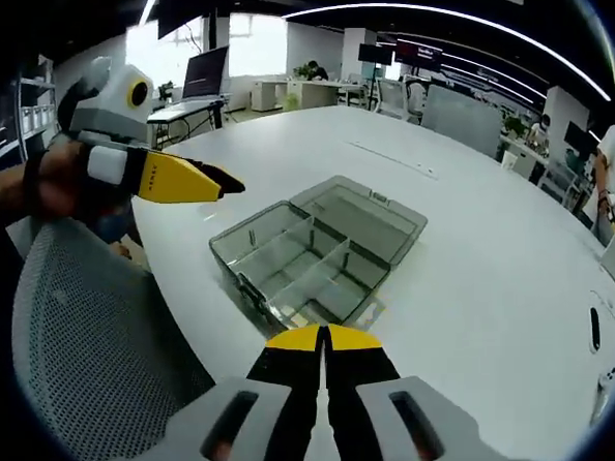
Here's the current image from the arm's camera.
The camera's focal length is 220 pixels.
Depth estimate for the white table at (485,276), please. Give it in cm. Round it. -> Close to 24 cm.
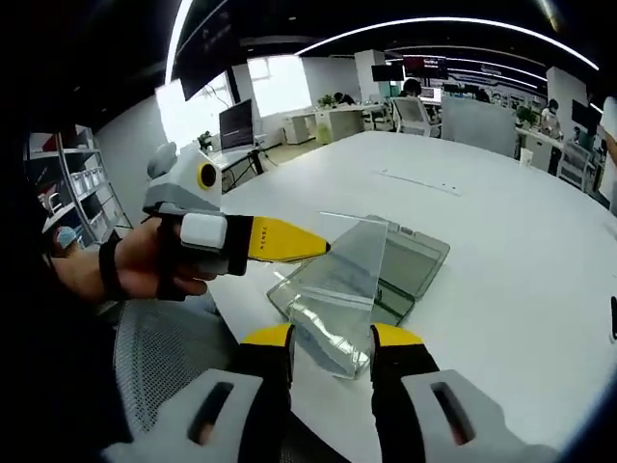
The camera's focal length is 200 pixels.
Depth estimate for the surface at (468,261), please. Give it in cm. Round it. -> Close to 29 cm.
